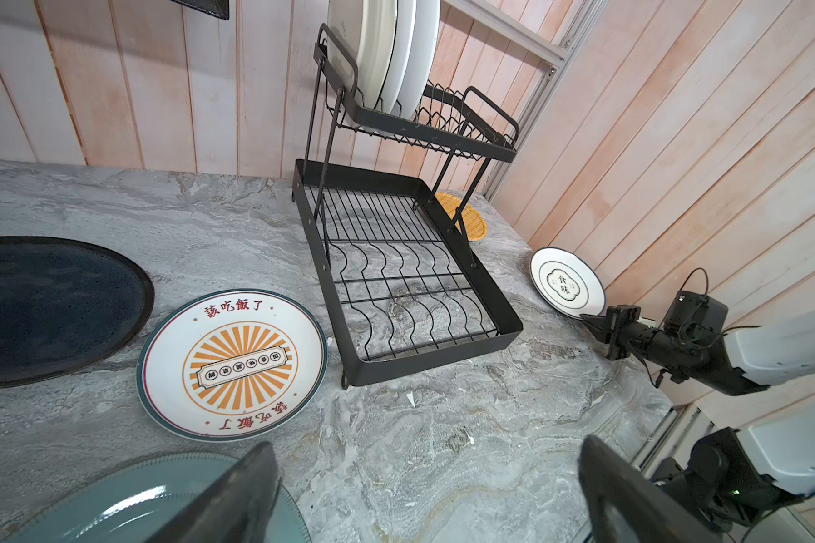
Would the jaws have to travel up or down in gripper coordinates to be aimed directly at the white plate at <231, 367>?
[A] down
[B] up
[A] down

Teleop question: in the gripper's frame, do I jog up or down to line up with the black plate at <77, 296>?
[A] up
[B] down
[B] down

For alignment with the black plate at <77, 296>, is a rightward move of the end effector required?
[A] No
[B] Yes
[A] No

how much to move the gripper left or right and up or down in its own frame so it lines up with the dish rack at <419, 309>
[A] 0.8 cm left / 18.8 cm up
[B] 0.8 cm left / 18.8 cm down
[B] 0.8 cm left / 18.8 cm down

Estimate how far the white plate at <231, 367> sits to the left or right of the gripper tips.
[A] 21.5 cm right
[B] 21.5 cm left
[B] 21.5 cm left

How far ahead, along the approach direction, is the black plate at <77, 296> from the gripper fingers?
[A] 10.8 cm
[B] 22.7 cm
[B] 22.7 cm

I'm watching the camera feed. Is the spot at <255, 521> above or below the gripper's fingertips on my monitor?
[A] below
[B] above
[A] below

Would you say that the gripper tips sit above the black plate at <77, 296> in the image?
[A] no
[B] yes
[A] no

